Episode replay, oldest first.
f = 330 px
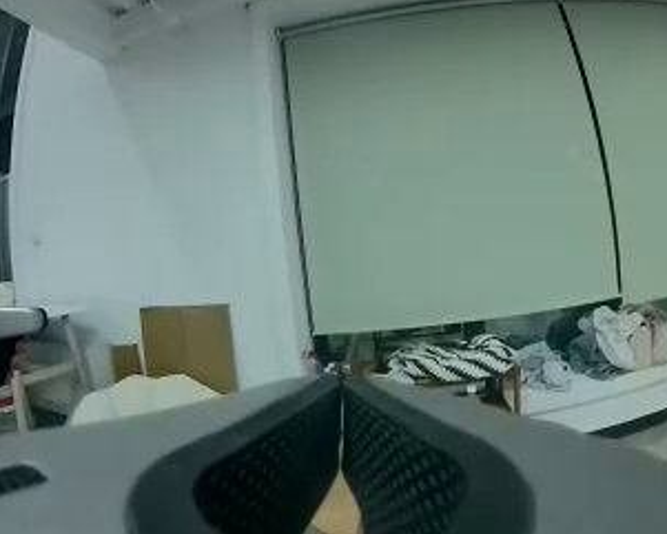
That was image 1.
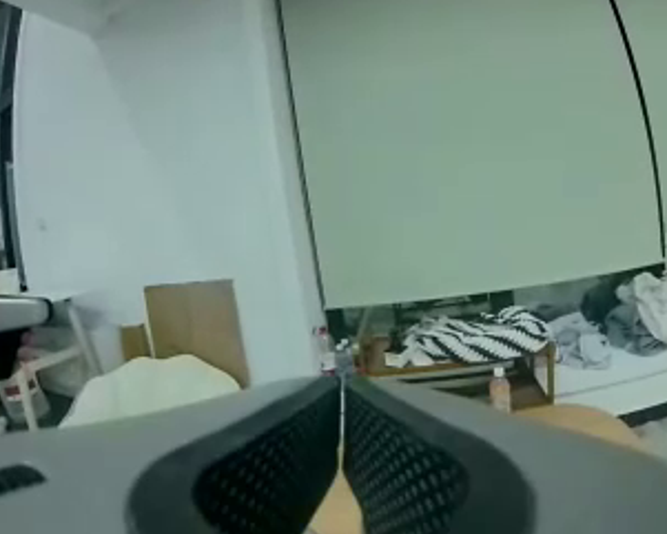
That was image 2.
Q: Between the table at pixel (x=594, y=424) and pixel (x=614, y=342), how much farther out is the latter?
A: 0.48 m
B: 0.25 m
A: A: 0.48 m
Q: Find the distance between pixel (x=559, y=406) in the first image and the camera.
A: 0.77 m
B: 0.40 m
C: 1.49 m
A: C: 1.49 m
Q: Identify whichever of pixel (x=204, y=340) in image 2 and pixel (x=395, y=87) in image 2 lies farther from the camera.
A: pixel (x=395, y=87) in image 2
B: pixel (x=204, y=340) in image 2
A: B: pixel (x=204, y=340) in image 2
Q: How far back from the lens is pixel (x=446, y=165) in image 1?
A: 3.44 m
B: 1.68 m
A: B: 1.68 m
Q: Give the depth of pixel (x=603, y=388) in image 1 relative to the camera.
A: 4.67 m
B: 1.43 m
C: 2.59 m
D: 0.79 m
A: B: 1.43 m
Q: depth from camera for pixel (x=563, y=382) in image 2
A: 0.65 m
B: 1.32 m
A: B: 1.32 m
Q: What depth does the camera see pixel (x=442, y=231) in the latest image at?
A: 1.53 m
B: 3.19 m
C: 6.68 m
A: A: 1.53 m
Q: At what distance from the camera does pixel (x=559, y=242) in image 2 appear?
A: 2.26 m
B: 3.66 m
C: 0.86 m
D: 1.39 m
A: D: 1.39 m
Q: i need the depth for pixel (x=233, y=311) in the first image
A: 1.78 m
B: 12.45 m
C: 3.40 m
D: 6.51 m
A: A: 1.78 m
